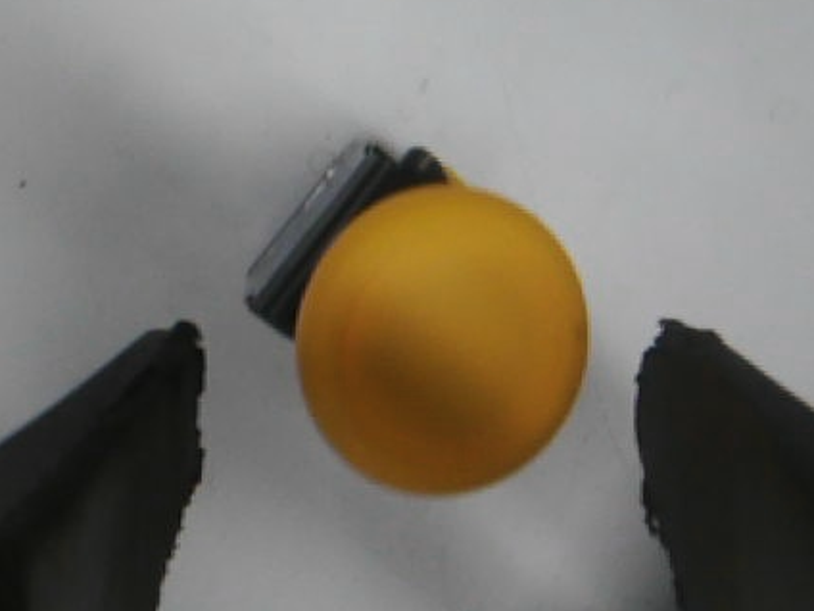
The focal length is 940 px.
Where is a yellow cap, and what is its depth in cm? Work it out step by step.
Pixel: (440, 333)
Endpoints: (335, 447), (549, 232)
Size in pixels = √((549 − 335)² + (447 − 232)²) = 303 px
Physical size ≈ 3.9 cm
Distance = focal length × physical size ÷ size in pixels = 940 × 3.9 ÷ 303 = 12.1 cm
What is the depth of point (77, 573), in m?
0.084
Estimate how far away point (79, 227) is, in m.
0.180
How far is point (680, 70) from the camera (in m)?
0.210
